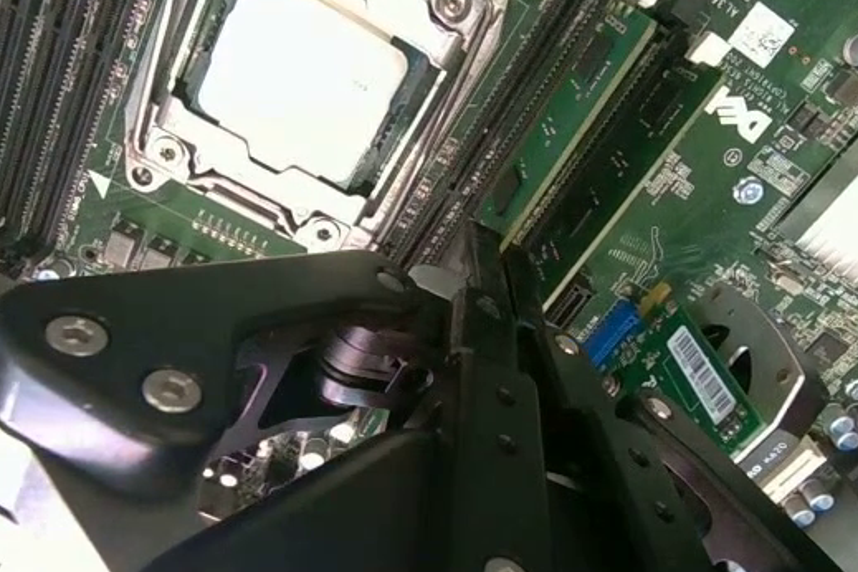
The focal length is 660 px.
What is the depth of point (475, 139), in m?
0.17
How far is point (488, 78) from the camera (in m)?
0.17
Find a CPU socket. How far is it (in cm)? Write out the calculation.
Location: (319, 53)
Endpoints: (161, 26), (458, 112)
Apparent size = sqrt((458 - 161)**2 + (112 - 26)**2) = 309 px
Actual size ~ 7.6 cm
Distance = focal length * actual size / apparent size = 660 * 7.6 / 309 = 16.2 cm
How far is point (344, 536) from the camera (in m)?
0.07
